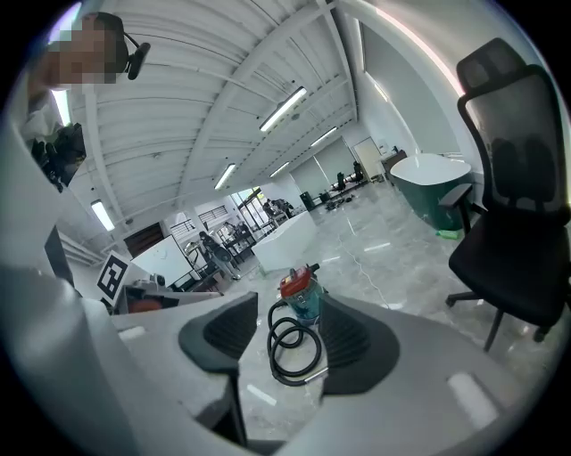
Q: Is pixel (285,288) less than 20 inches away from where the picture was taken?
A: nope
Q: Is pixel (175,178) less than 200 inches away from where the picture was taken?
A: yep
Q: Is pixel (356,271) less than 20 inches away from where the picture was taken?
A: nope
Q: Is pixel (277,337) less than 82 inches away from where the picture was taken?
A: yep
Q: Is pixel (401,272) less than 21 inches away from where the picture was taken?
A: nope
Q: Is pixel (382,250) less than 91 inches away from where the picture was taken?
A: yep
